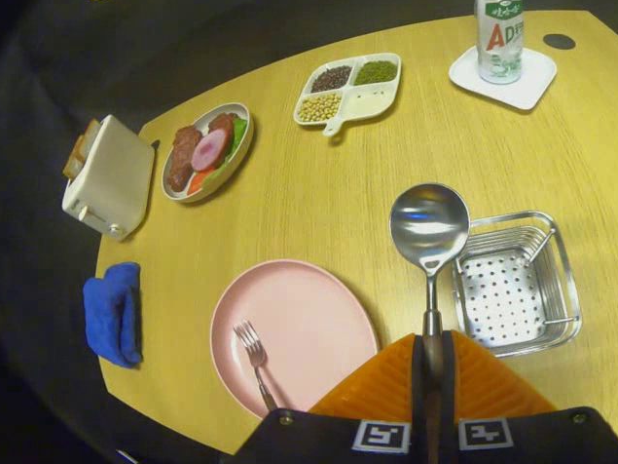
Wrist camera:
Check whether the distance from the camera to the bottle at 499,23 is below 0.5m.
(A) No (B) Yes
B
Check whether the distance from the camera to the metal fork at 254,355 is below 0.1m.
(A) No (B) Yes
A
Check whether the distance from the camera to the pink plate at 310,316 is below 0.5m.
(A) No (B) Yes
B
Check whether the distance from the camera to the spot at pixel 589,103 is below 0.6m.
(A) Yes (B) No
A
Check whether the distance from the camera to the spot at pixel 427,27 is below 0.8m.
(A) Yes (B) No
A
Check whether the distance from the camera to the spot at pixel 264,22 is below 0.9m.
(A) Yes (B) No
A
